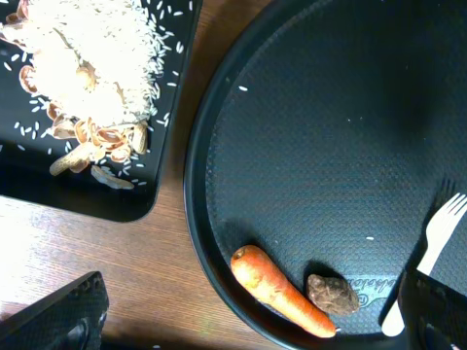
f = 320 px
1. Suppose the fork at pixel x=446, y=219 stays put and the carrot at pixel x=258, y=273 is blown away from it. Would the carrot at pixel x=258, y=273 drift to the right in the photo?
no
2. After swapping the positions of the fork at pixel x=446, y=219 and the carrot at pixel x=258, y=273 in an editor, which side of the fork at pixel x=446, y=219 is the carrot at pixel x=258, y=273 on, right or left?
right
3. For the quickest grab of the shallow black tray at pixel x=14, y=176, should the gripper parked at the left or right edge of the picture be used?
left
